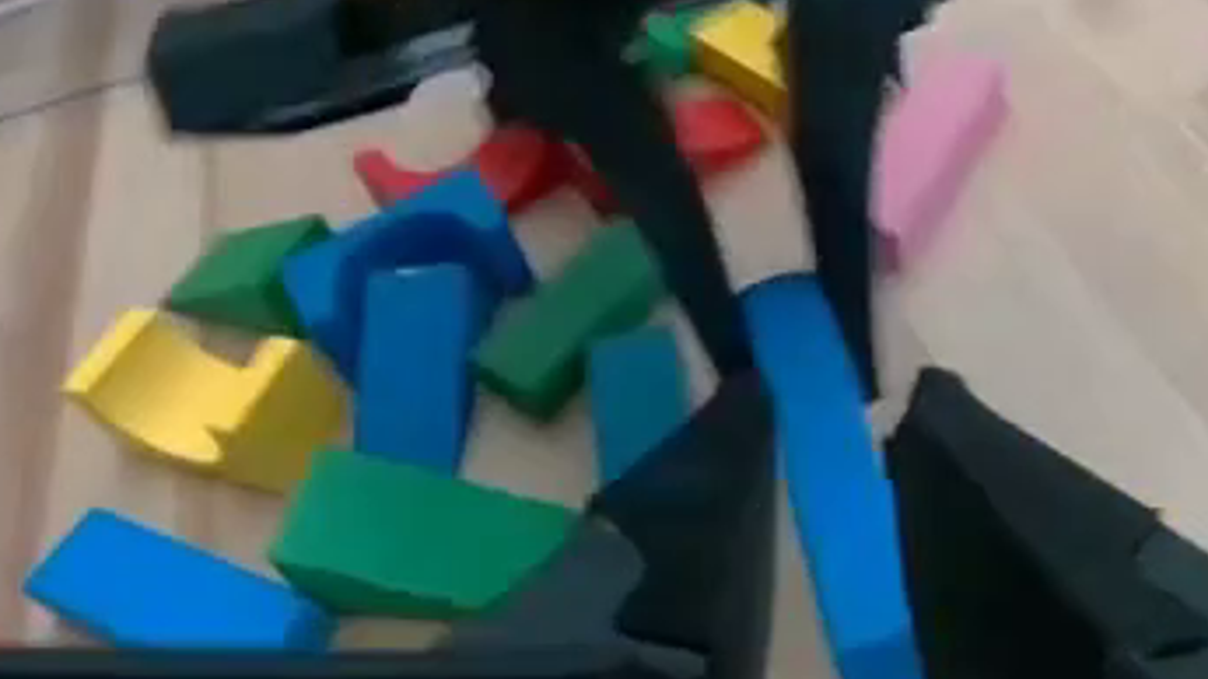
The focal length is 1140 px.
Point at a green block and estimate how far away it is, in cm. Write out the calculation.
Position in the image: (407, 544)
Edge pixels: (401, 612), (440, 474)
Span in the image = √((440 - 401)² + (612 - 474)²) = 143 px
True span ≈ 3.2 cm
Depth = focal length · true span / span in the image = 1140 · 3.2 / 143 = 25.5 cm
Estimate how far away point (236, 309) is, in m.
0.332
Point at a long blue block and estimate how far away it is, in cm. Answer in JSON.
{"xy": [838, 481], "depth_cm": 17.1}
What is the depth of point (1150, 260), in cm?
29.5
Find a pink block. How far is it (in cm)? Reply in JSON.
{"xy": [947, 113], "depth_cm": 33.0}
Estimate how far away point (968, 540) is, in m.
0.082
